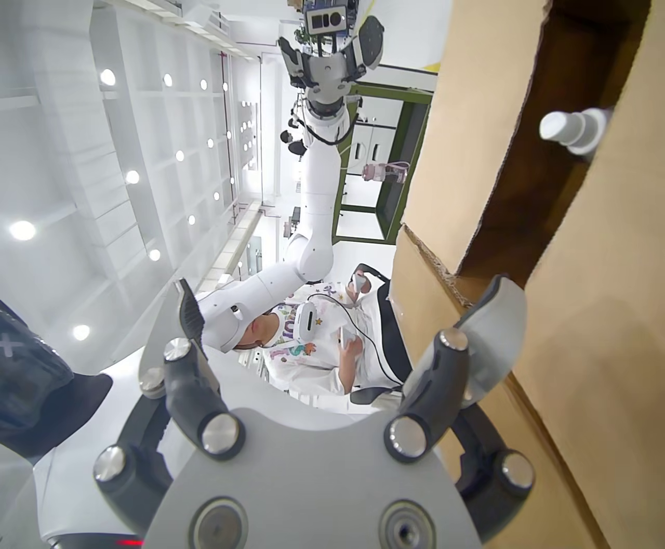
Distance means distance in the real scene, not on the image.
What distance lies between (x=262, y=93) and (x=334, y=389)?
7.243 metres

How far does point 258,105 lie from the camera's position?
6372 mm

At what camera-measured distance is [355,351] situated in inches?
36.59

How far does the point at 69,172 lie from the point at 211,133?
3.481 metres

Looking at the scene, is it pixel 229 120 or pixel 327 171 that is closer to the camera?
pixel 327 171

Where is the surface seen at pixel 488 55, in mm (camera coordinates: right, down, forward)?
(112, -140, 155)

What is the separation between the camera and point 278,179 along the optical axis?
7006 millimetres

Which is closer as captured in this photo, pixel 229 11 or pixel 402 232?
pixel 402 232

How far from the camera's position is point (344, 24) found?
36.4 centimetres

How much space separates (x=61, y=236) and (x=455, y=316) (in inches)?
204.23

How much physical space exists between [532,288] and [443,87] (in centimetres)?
19.5

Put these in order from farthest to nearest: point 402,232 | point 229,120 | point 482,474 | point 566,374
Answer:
point 229,120, point 402,232, point 566,374, point 482,474

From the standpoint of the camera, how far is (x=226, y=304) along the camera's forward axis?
0.534m

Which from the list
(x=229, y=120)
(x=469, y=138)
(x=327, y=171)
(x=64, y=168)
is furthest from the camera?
(x=229, y=120)

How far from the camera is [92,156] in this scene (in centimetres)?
370.8

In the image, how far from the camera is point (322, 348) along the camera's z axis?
0.975 meters

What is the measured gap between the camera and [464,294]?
0.625ft

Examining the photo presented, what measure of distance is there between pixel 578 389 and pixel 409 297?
195 millimetres

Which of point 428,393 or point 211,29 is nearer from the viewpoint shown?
point 428,393

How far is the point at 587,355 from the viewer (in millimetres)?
94

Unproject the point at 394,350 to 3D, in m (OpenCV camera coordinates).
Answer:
(0.242, 0.305, 0.851)

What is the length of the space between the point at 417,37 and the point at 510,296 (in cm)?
265.5

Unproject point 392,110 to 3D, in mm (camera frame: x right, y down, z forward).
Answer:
(456, -1008, 1609)
